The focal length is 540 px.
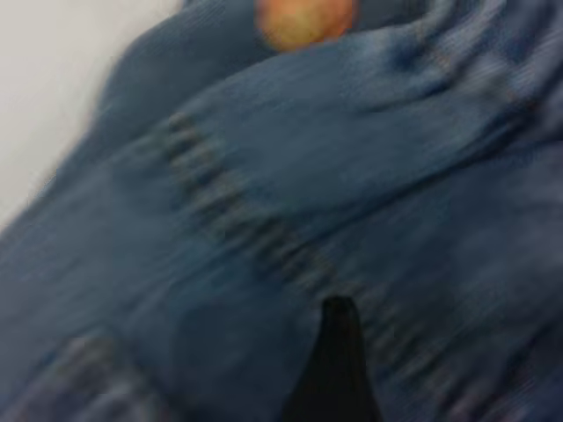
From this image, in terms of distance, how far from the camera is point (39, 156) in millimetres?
185

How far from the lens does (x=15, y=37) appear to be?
18.8 centimetres

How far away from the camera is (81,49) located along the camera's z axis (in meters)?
0.19

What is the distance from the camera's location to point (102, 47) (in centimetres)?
19.0

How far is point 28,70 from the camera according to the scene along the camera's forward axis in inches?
7.38

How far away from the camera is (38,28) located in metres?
0.19

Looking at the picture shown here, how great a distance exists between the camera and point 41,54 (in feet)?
0.62

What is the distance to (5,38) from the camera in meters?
0.19

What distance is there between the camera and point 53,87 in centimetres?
18.7
